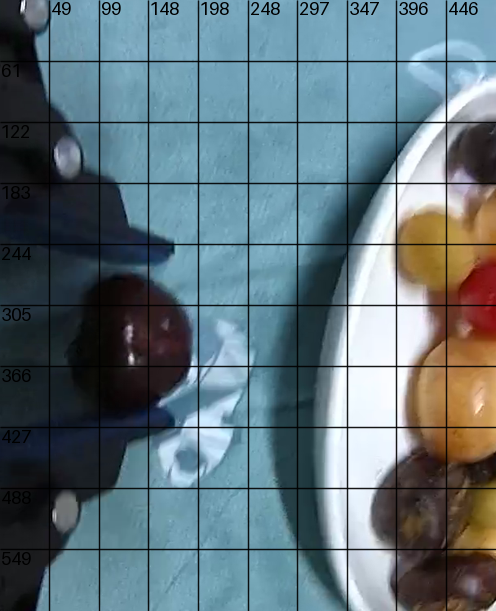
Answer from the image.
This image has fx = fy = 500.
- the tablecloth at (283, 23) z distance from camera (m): 0.14
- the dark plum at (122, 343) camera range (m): 0.11
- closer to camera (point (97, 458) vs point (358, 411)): point (97, 458)
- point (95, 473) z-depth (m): 0.09
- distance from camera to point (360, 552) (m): 0.16
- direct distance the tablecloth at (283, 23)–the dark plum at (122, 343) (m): 0.11
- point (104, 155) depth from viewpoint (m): 0.12
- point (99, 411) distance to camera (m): 0.11
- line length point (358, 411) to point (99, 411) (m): 0.09
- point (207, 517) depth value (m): 0.14
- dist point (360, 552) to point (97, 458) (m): 0.12
